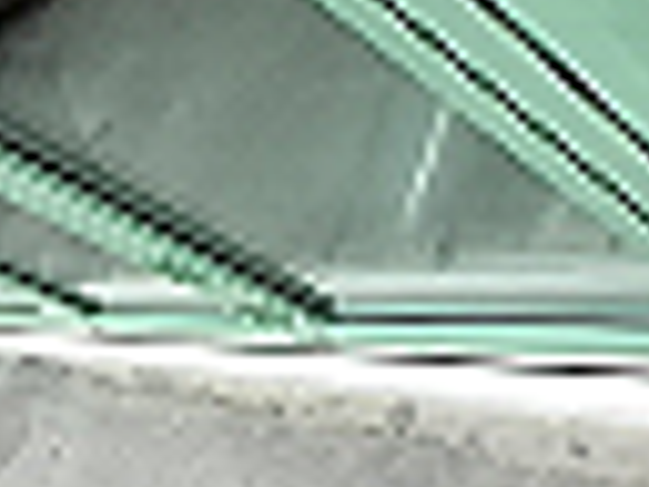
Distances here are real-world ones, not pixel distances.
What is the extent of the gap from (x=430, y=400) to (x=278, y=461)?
37.6 cm

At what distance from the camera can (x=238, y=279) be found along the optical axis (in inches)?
61.72

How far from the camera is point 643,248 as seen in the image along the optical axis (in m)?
0.855

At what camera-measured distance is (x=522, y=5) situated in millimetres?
589

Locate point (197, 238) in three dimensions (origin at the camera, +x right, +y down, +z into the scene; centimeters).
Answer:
(-20.9, -1.0, 152.6)

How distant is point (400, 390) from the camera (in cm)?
156.1

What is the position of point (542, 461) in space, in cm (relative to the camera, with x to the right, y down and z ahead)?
(30.1, 30.0, 128.1)

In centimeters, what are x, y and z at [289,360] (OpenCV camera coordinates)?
(-7.0, 23.1, 185.0)

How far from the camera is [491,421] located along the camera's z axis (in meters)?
1.380

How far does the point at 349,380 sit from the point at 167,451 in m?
0.578

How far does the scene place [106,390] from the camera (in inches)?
95.03

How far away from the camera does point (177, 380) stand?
215.8 centimetres

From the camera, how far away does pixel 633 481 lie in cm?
116.4

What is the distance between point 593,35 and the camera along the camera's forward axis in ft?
1.953

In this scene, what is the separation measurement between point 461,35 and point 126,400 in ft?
6.032
